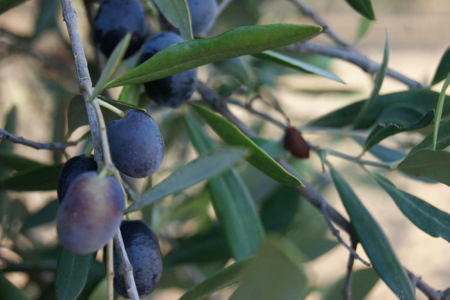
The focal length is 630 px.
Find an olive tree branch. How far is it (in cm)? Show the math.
Pixel: (308, 188)
Edge pixels: (197, 87), (441, 299)
Span in pixels = sqrt((441 - 197)^2 + (299 - 87)^2) = 323 px
Actual span ≈ 12.7 cm
Distance = focal length * actual span / span in pixels = 630 * 12.7 / 323 = 24.8 cm
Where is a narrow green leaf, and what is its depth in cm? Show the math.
Pixel: (216, 51)
Edge pixels: (108, 83), (318, 27)
Span in pixels = sqrt((318 - 108)^2 + (83 - 27)^2) = 217 px
Actual span ≈ 6.2 cm
Distance = focal length * actual span / span in pixels = 630 * 6.2 / 217 = 18.0 cm
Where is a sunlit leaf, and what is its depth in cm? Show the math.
Pixel: (190, 175)
Edge pixels: (125, 209), (242, 149)
Span in pixels = sqrt((242 - 125)^2 + (209 - 149)^2) = 131 px
Actual span ≈ 3.2 cm
Distance = focal length * actual span / span in pixels = 630 * 3.2 / 131 = 15.4 cm
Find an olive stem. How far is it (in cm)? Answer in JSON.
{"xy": [111, 108], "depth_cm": 17.4}
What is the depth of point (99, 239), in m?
0.152
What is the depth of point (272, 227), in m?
0.327
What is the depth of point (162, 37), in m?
0.221
